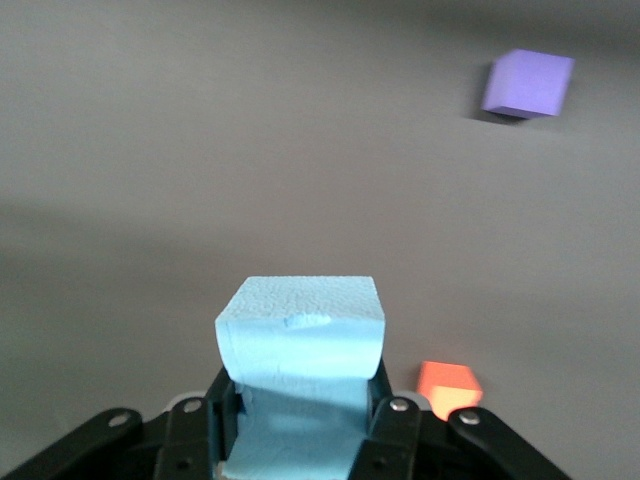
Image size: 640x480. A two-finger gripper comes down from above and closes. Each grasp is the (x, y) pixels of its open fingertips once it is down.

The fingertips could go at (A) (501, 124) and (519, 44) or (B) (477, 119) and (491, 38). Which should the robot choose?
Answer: A

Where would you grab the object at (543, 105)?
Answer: [[510, 125], [536, 47]]

